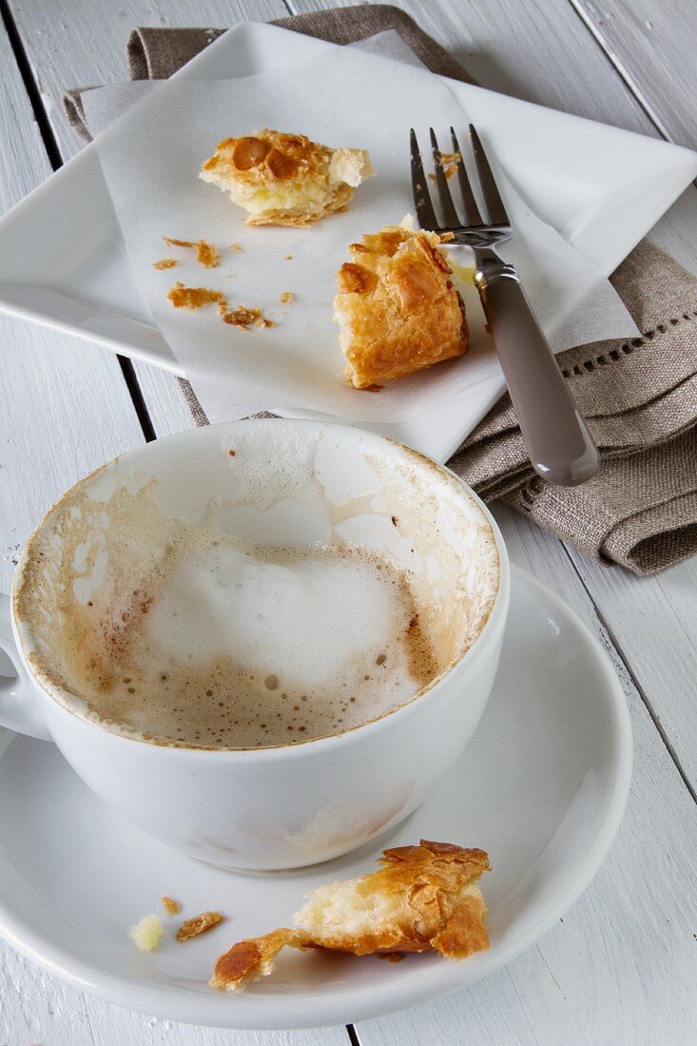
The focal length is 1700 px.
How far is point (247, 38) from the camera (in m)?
0.734
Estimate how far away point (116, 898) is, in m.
0.381
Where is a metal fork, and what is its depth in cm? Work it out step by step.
Location: (509, 318)
Edge pixels: (434, 133), (574, 484)
Apparent size = √((574 - 434)² + (484 - 133)²) = 378 px
Real size ≈ 11.8 cm
Distance = focal length · real size / apparent size = 1700 · 11.8 / 378 = 53.1 cm
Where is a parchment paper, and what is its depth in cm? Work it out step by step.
Location: (265, 269)
Edge pixels: (102, 164), (633, 332)
Apparent size = √((633 - 102)² + (332 - 164)²) = 557 px
Real size ≈ 20.9 cm
Distance = focal length · real size / apparent size = 1700 · 20.9 / 557 = 63.8 cm
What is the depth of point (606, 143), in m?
0.671
